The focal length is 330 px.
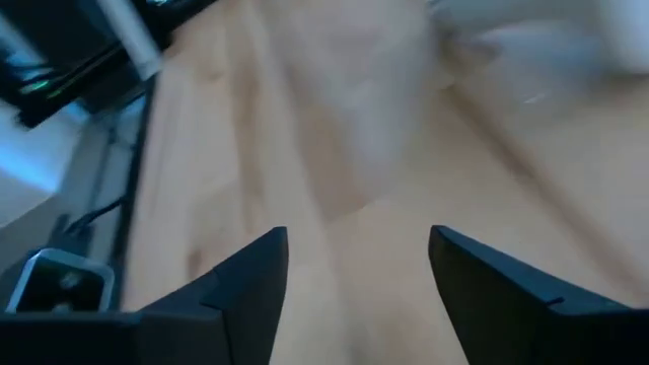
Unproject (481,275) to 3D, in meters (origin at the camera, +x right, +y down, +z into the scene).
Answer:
(0.035, 0.021, 0.075)

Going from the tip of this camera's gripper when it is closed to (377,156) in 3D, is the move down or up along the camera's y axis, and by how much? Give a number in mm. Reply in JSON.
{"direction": "up", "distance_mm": 33}

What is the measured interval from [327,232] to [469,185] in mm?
73

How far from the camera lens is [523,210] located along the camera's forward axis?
0.135 metres

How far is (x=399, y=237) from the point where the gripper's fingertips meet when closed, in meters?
0.049

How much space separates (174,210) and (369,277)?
164 mm

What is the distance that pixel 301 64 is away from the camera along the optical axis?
0.899 ft

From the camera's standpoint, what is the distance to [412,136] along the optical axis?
181 mm

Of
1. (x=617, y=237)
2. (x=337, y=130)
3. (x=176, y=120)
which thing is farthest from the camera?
(x=176, y=120)

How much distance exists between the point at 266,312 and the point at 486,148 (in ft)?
0.421

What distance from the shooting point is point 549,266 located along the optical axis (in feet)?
0.396

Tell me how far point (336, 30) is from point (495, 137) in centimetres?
17.8

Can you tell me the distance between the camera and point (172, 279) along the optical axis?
0.672 feet

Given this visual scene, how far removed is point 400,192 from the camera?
166 mm

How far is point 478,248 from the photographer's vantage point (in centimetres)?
8.5

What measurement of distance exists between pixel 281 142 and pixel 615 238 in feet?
0.602

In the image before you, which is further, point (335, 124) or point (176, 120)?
point (176, 120)

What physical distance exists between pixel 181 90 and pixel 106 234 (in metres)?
0.170

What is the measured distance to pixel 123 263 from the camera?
0.237m

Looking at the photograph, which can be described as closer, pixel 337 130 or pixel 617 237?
pixel 617 237

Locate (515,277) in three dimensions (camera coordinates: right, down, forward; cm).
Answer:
(3.9, 2.0, 6.8)

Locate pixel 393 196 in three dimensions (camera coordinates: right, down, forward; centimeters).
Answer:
(3.2, 0.6, 16.6)

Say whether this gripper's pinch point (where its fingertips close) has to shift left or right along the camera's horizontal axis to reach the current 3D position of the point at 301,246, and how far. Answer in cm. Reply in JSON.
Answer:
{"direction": "left", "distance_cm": 2.5}

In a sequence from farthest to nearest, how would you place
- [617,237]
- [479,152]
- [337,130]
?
[337,130], [479,152], [617,237]

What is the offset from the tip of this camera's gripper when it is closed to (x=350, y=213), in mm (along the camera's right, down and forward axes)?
(0, -3, 63)

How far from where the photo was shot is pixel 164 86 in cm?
38.4

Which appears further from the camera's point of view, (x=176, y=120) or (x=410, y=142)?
(x=176, y=120)
